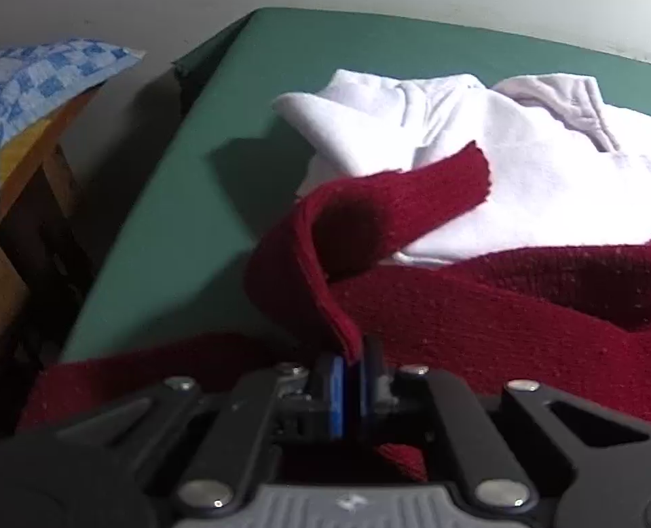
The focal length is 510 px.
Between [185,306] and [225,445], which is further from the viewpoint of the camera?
[185,306]

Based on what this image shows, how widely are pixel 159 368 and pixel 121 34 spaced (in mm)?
454

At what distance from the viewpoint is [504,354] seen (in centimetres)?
17.9

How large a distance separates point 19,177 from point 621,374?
0.404 metres

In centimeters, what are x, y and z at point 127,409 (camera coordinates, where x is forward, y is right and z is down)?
(8.2, -3.5, 2.6)

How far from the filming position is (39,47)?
1.397 feet

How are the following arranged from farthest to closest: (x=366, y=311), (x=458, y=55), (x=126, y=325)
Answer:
(x=458, y=55), (x=126, y=325), (x=366, y=311)

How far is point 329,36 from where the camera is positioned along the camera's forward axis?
16.28 inches

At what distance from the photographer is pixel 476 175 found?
0.218 metres

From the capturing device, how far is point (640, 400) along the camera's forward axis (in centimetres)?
18.2

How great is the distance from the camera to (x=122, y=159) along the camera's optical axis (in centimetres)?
63.4

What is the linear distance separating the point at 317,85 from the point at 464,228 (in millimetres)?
191

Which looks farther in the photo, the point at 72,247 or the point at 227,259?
the point at 72,247

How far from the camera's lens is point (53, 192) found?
0.478m

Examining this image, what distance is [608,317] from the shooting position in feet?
0.661

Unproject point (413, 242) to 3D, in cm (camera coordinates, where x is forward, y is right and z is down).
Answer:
(21.2, 3.7, -0.9)

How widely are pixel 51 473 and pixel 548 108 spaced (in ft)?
0.986

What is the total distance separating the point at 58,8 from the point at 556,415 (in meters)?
0.613

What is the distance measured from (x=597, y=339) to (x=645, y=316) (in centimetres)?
3.2

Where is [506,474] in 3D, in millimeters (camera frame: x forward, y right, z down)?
(64, 25, 30)

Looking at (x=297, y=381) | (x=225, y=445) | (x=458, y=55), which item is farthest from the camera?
(x=458, y=55)

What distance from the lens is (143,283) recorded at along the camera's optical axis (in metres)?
0.245
